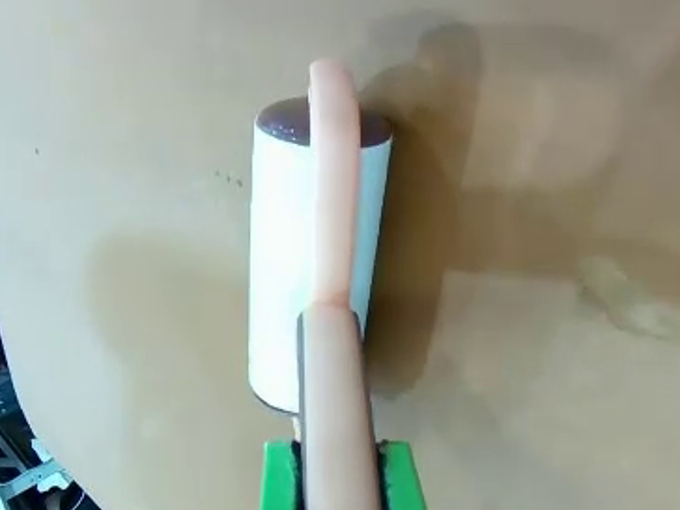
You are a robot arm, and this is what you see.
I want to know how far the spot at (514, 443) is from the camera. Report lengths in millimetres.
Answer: 221 mm.
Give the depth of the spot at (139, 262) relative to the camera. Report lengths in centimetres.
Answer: 37.3 cm.
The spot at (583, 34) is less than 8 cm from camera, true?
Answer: No.
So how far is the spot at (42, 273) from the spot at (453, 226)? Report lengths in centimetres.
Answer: 38.4 cm.
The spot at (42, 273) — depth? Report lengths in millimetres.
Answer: 493 mm.
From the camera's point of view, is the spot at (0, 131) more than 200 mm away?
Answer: Yes.
